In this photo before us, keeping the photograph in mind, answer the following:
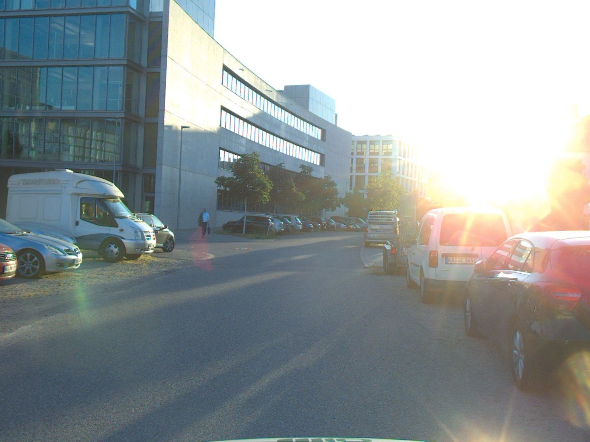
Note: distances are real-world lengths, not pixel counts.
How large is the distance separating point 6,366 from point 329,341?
377 cm

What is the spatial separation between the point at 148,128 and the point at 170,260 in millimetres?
23479

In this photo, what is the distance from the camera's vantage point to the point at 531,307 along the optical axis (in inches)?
209

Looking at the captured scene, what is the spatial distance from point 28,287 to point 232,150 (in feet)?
143

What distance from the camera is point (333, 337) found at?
7999 millimetres

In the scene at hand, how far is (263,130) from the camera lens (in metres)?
65.1

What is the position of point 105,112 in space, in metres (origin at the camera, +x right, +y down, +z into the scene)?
(-13.14, -7.20, 41.21)

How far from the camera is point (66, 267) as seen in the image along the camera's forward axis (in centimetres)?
1392

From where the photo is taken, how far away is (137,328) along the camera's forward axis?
8.35 metres

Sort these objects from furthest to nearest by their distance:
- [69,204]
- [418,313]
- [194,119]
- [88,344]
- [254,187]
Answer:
1. [194,119]
2. [254,187]
3. [69,204]
4. [418,313]
5. [88,344]

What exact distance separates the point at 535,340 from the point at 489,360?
163 cm

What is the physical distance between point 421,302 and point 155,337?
5851 mm

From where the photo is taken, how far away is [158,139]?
140 feet

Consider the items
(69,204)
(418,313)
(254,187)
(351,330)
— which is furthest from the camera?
(254,187)

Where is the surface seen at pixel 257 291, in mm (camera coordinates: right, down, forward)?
(-805, 1474, 12954)

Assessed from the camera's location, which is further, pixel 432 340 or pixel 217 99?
pixel 217 99

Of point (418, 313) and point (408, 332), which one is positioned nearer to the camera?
point (408, 332)

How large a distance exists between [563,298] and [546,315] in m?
0.21

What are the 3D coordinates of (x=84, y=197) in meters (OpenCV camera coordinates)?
(-6.54, -0.69, 18.50)

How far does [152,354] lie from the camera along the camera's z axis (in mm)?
6800

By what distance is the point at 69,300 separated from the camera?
10.9 metres

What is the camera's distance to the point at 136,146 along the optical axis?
1691 inches

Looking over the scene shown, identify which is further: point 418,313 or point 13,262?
point 13,262
